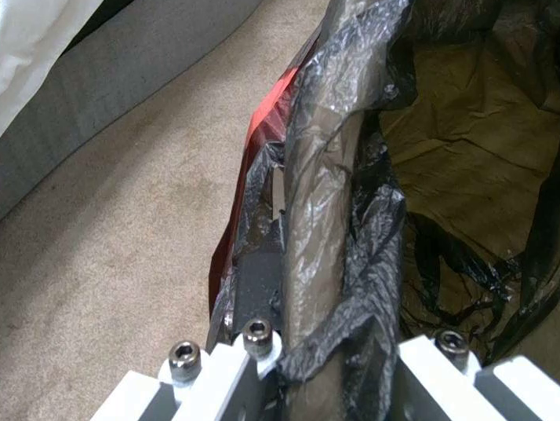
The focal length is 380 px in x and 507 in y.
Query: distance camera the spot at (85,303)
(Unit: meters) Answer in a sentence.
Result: Along the camera's viewing axis, the spot at (85,303) is 0.561 m out.
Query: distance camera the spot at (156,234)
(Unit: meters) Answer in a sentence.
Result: Along the camera's viewing axis, the spot at (156,234) is 0.627 m out.
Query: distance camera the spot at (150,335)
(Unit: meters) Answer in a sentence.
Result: Along the camera's viewing axis, the spot at (150,335) is 0.531 m out.
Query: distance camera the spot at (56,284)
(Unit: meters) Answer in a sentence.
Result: Along the camera's viewing axis, the spot at (56,284) is 0.581 m out.
